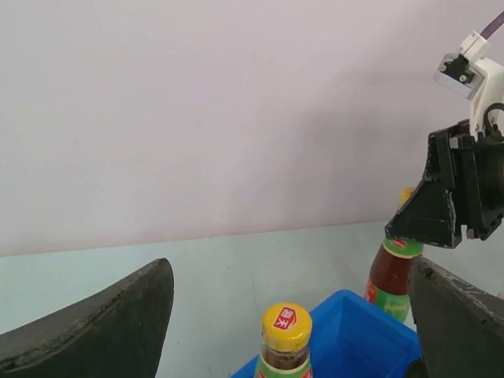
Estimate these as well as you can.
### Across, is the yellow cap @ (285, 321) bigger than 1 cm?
yep

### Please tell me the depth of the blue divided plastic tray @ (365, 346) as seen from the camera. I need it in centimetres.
45.4 cm

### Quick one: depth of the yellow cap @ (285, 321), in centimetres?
27.1 cm

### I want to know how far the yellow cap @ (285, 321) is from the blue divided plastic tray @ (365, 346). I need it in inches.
8.4 in

